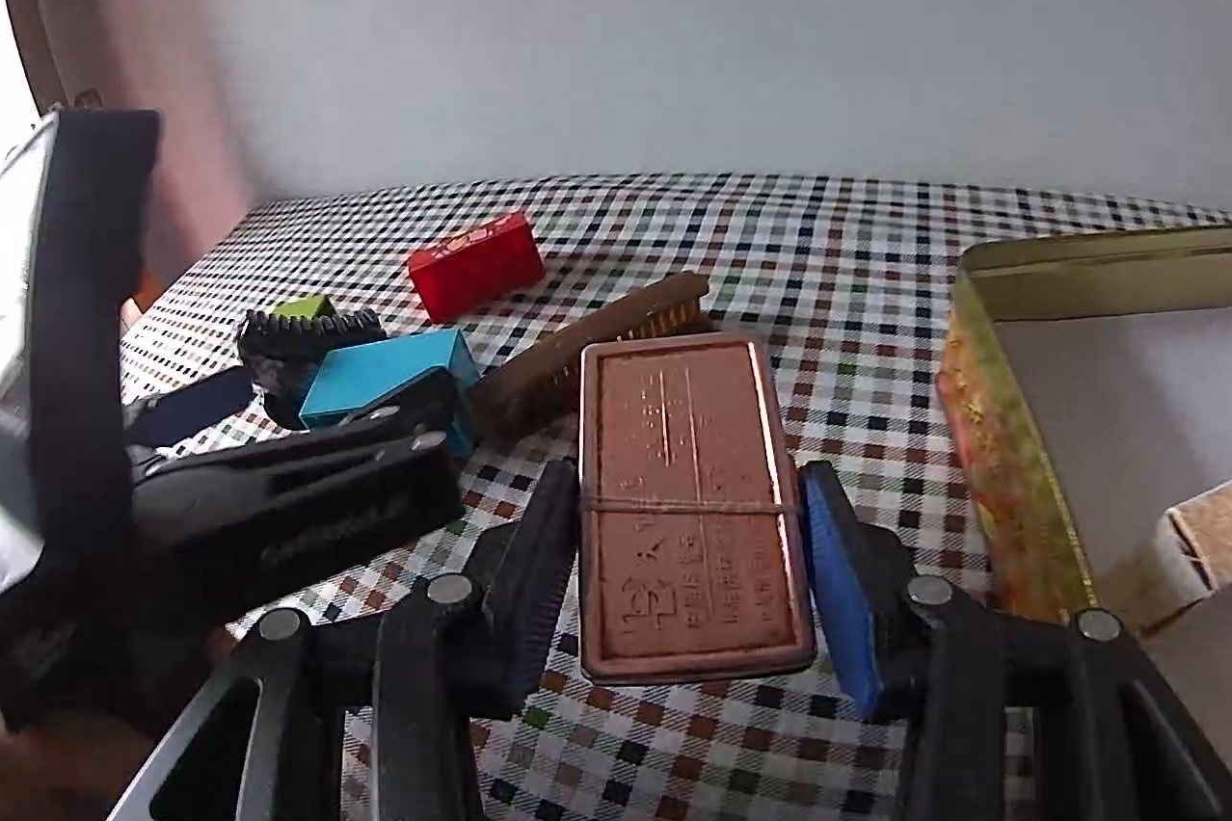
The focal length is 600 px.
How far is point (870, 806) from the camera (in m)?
0.107
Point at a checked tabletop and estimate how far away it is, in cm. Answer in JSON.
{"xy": [775, 257], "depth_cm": 28.3}
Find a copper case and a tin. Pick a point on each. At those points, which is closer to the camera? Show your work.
Copper case: pixel (688, 498), depth ≈ 11.2 cm
Tin: pixel (997, 431), depth ≈ 15.0 cm
Compare the depths: 11.2 < 15.0
Closer to the camera: copper case
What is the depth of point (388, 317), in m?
0.300
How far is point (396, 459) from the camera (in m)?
0.116
